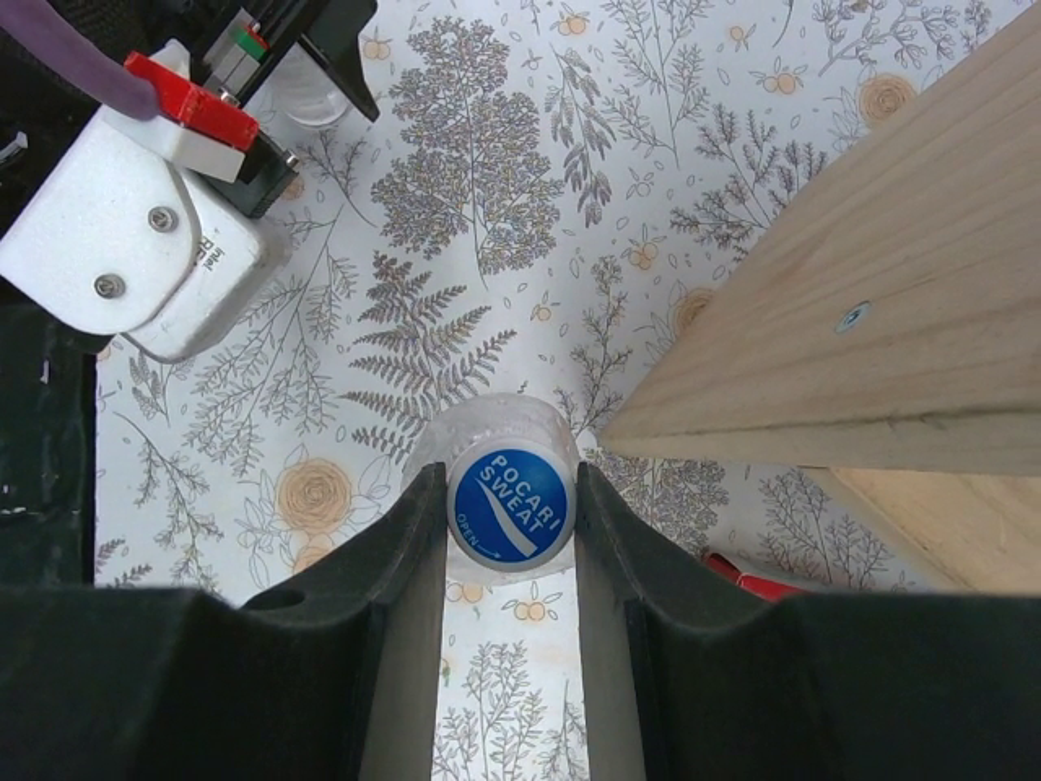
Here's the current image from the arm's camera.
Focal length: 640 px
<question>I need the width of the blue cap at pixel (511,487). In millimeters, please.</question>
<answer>roughly 23 mm</answer>
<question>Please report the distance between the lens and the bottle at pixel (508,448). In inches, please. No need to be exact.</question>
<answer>roughly 5 in</answer>
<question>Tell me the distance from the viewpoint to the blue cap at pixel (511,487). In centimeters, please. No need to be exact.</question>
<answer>roughly 13 cm</answer>
